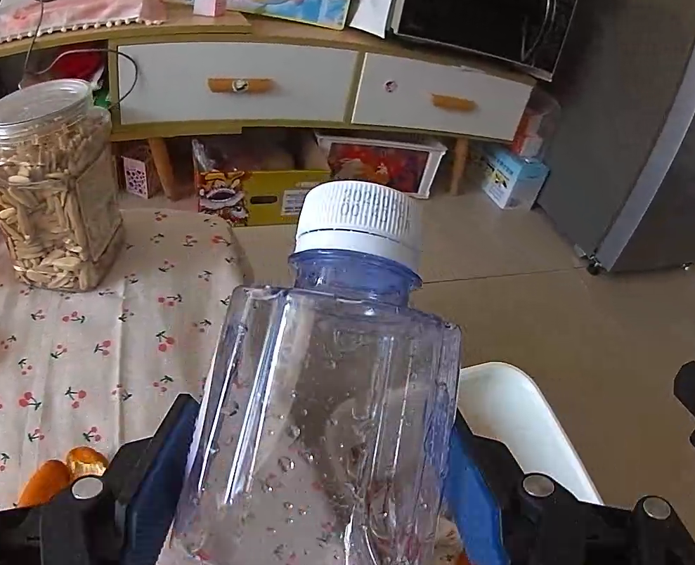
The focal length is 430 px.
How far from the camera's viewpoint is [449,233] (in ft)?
3.490

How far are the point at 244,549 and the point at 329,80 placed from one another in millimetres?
888

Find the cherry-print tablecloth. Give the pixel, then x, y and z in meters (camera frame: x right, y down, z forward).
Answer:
(76, 336), at (-0.197, 0.039, 0.271)

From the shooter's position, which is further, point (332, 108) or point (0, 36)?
point (332, 108)

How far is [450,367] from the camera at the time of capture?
0.321 feet

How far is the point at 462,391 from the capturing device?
0.405 m

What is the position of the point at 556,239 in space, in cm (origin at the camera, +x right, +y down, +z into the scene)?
(61.8, -12.9, 117.3)

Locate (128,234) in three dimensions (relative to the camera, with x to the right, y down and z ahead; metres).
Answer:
(-0.199, -0.045, 0.358)

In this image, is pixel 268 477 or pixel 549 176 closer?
pixel 268 477

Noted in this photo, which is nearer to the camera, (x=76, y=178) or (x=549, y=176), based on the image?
(x=76, y=178)

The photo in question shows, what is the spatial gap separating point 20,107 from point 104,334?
0.179 m

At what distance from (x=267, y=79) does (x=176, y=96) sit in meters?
0.183

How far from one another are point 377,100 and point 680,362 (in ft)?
3.388

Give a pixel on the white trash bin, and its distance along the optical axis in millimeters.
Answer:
[519,413], 405 millimeters

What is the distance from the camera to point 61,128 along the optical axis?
0.230 metres

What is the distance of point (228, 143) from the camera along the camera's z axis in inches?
37.08

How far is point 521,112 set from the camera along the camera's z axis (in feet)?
3.354

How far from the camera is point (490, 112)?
100.0 centimetres

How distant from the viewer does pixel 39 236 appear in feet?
0.884
